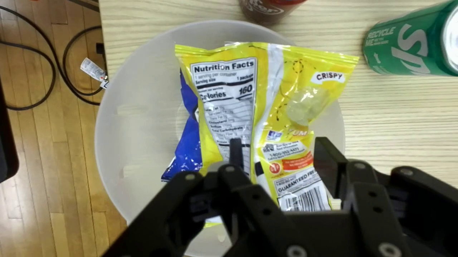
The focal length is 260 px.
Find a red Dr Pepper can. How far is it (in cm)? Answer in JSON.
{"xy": [270, 10], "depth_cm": 22.4}
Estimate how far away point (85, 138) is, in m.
1.096
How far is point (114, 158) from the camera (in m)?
0.221
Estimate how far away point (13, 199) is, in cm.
114.3
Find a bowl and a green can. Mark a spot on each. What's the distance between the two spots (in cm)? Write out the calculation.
Bowl: pixel (135, 135), depth ≈ 24.4 cm
Green can: pixel (404, 46), depth ≈ 22.3 cm
Gap in the image plane ≈ 24.7 cm
Depth gap = 24.4 - 22.3 = 2.1 cm
Distance = sqrt(gap in the image plane^2 + depth gap^2) = sqrt(24.7^2 + 2.1^2) = 24.8 cm
